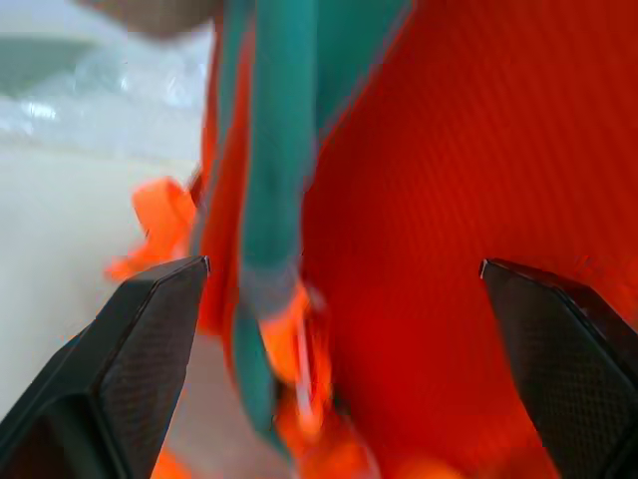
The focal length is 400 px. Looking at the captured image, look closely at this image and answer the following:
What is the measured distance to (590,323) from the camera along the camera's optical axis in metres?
0.064

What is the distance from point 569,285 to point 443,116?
1.89 inches

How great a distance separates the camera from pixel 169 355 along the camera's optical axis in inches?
3.03

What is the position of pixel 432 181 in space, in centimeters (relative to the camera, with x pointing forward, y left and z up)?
(10.4, -3.1, 1.5)

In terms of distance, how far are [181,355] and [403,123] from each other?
7.8 centimetres

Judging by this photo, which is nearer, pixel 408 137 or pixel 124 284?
pixel 124 284

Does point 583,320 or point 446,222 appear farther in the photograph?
point 446,222

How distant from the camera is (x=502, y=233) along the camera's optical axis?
0.096 metres

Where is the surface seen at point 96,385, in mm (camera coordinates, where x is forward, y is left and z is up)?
(55, 31, -21)

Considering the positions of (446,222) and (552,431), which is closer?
(552,431)

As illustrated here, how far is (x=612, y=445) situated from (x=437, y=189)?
0.211 ft

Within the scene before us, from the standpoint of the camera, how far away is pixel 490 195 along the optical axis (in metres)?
0.096

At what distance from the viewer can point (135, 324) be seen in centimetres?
6.4

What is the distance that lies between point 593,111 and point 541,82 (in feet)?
0.039

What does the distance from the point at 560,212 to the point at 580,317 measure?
30 mm

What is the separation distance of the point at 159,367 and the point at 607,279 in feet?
0.297

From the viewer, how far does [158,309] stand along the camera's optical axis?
72 millimetres

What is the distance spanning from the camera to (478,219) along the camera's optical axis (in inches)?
3.97

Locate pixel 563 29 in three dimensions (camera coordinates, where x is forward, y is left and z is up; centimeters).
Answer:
(7.7, -4.9, 4.1)

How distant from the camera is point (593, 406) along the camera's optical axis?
2.47 inches

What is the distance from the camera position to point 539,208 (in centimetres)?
8.9
